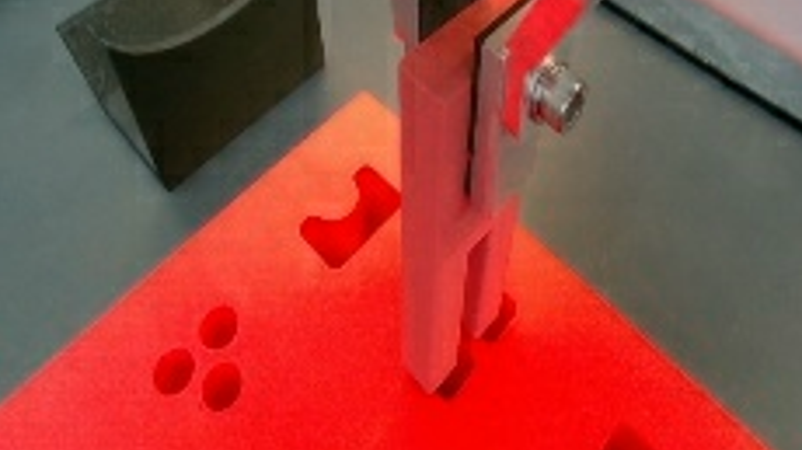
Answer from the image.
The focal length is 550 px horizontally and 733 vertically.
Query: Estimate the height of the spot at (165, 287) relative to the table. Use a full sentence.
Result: Measured up from the table, the spot at (165, 287) is at 5.2 cm.
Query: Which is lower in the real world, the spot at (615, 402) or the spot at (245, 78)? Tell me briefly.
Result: The one that's lower is the spot at (245, 78).
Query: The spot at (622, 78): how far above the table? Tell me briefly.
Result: The spot at (622, 78) is 0.0 cm above the table.
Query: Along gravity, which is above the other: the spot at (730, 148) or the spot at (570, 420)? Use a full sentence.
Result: Of the spot at (730, 148) and the spot at (570, 420), the spot at (570, 420) is higher.
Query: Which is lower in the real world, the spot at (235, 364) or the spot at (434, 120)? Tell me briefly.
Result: The one that's lower is the spot at (235, 364).
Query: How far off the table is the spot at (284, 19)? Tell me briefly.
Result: The spot at (284, 19) is 3.9 cm above the table.
